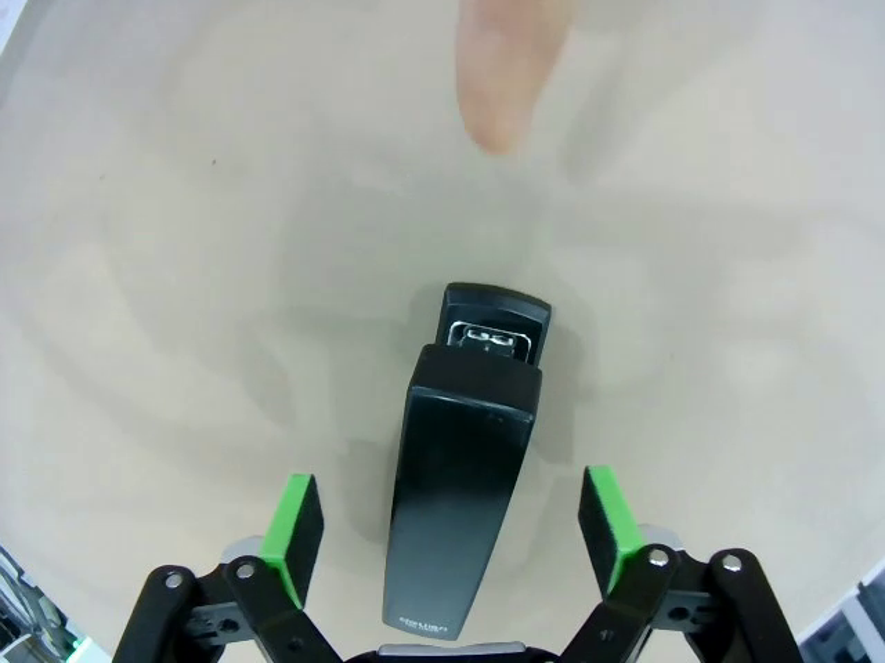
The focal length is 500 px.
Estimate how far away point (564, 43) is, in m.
0.12
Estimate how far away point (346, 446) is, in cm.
17.5
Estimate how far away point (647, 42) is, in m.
0.12
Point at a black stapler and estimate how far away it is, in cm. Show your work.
Location: (474, 387)
Endpoints: (399, 443), (516, 477)
Span in the image = √((516 − 399)² + (477 − 443)²) = 122 px
Physical span ≈ 2.7 cm
Distance = focal length × physical span / span in the image = 500 × 2.7 / 122 = 11.1 cm
